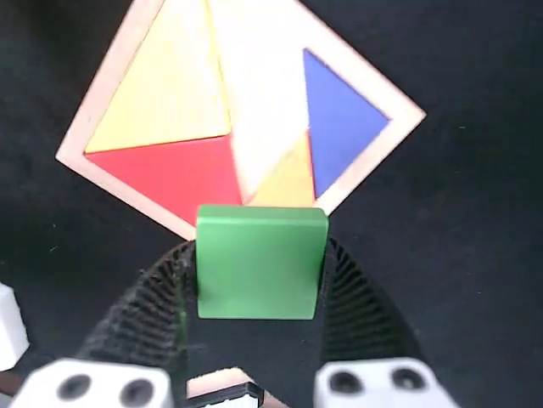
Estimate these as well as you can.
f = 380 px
Against the red triangle at pixel (165, 170), is the large yellow triangle at pixel (165, 84) down or up in the picture?
=> up
Moving the blue triangle at pixel (335, 118) horizontally to reach the large yellow triangle at pixel (165, 84): right or left?
=> left
From the camera's view, to reach the thick green square, which way must the large yellow triangle at pixel (165, 84) travel horizontally?
=> right
Moving the red triangle at pixel (165, 170) so it sits at the thick green square: farther from the camera, or closer to the camera?
=> closer
